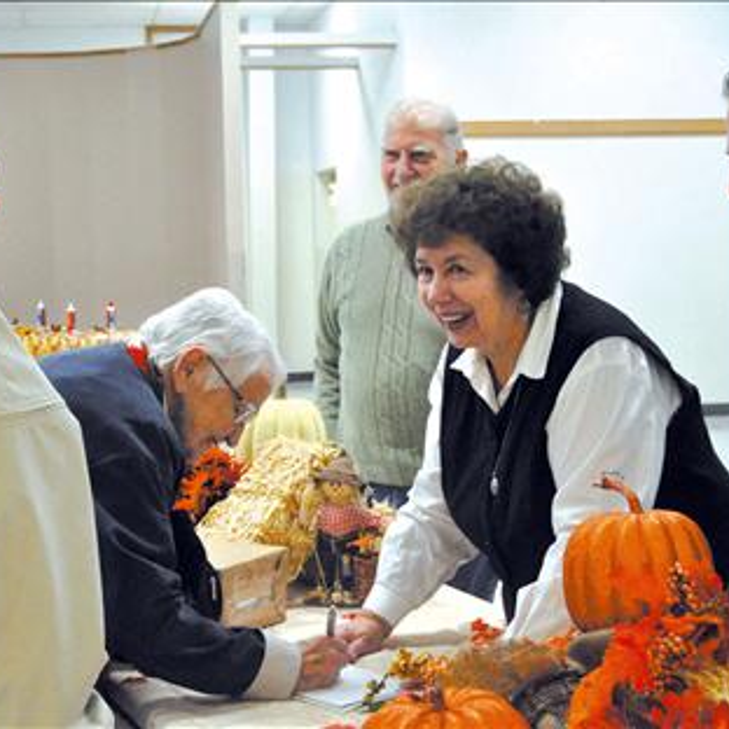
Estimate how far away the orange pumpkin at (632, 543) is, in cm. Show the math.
Opposite edges: (562, 592), (707, 542)
Real size ≈ 19.5 cm
Size in the image = √((707 - 562)² + (592 - 542)²) = 153 px
Focal length ≈ 1350 px
Depth = focal length × real size / size in the image = 1350 × 19.5 / 153 = 172.1 cm
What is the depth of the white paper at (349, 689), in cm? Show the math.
Opposite edges: (299, 698), (396, 680)
Real size ≈ 15.5 cm
Size in the image = √((396 - 299)² + (698 - 680)²) = 99 px
Depth = focal length × real size / size in the image = 1350 × 15.5 / 99 = 211.4 cm
